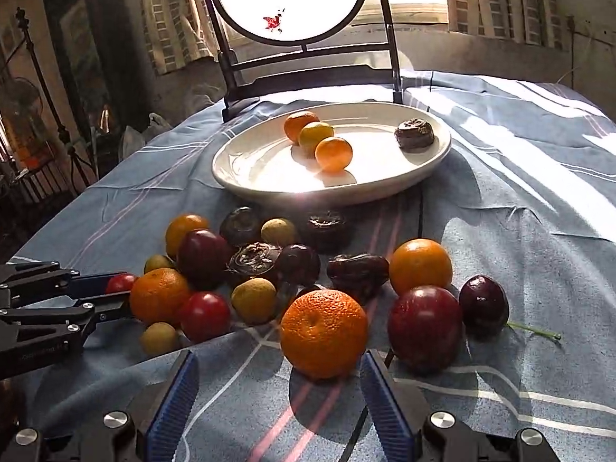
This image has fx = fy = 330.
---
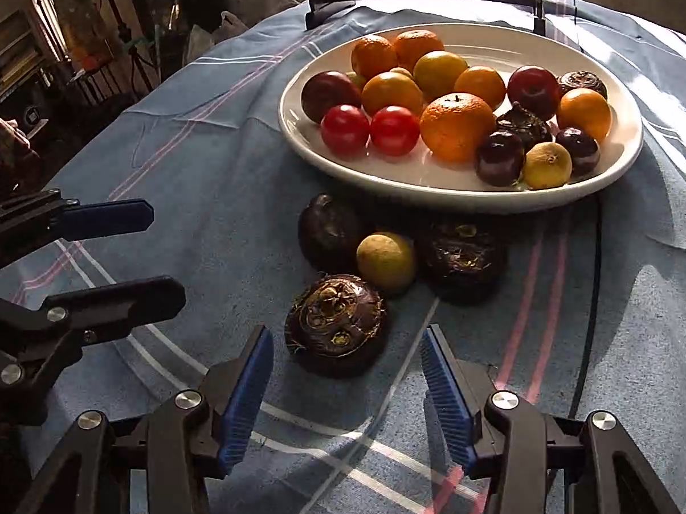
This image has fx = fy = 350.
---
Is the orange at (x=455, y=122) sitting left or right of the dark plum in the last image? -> Left
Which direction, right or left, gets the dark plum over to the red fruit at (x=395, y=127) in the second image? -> Left
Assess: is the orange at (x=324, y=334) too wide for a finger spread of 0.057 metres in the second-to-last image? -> No
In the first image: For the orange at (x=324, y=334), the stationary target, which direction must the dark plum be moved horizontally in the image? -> Left
